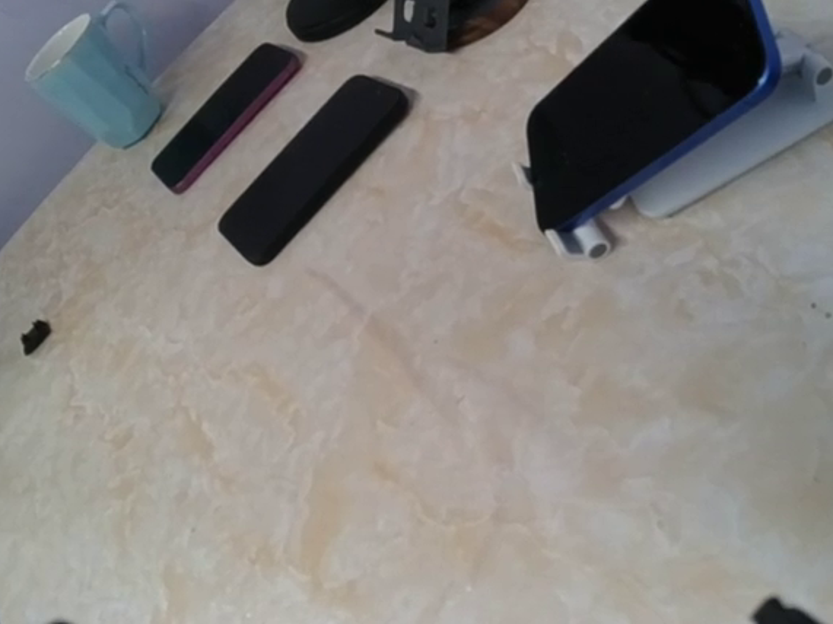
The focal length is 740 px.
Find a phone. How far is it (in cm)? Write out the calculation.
Pixel: (270, 66)
Opposite edges: (162, 181), (286, 50)
Apparent size = sqrt((286 - 162)^2 + (181 - 50)^2) = 180 px
Real size ≈ 14.6 cm
Distance = focal length * real size / apparent size = 740 * 14.6 / 180 = 60.0 cm
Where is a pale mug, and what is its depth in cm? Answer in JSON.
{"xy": [79, 70], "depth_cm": 58.9}
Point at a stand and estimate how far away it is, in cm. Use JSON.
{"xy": [806, 102], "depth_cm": 31.2}
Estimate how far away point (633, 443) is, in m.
0.28
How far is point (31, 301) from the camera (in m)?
0.61
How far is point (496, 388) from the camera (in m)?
0.33
